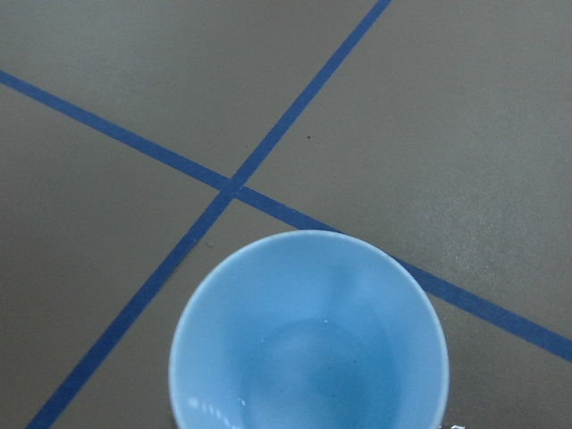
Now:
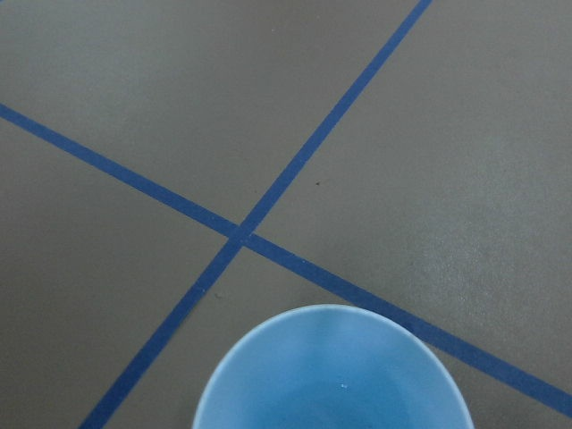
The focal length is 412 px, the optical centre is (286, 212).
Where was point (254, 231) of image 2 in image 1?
[244, 184]
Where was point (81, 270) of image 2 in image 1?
[76, 223]
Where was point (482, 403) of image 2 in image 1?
[466, 341]
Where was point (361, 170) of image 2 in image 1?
[352, 123]
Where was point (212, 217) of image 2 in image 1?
[203, 171]
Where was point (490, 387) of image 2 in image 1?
[474, 326]
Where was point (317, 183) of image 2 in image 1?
[308, 137]
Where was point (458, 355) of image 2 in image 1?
[443, 296]
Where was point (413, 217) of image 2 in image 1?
[403, 168]
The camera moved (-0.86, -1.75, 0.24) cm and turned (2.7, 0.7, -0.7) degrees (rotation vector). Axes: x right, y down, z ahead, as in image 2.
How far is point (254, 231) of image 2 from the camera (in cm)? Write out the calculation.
Same point in image 1: (244, 184)
Lens distortion: small
With the camera's turn undone = (244, 184) rotated by (-2.7, -0.7, 0.7) degrees = (239, 203)
Parallax in y = 203 - 231 = -28 px
Pixels from centre = 203 - 212 = -9 px
Depth = (focal length * move down - pixels from centre * move ahead) / parallax = (412 * (-1.75) - (-9) * 0.24) / (-28) = (-721 - (-2.16)) / (-28) = -718.84 / (-28) = 25.7 cm
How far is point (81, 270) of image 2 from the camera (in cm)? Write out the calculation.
Same point in image 1: (76, 223)
Lens distortion: small
With the camera's turn undone = (76, 223) rotated by (-2.7, -0.7, 0.7) degrees = (69, 240)
Parallax in y = 240 - 270 = -30 px
Pixels from centre = 240 - 212 = 28 px
Depth = (focal length * move down - pixels from centre * move ahead) / parallax = (412 * (-1.75) - 28 * 0.24) / (-30) = (-721 - 6.72) / (-30) = -727.72 / (-30) = 24.3 cm
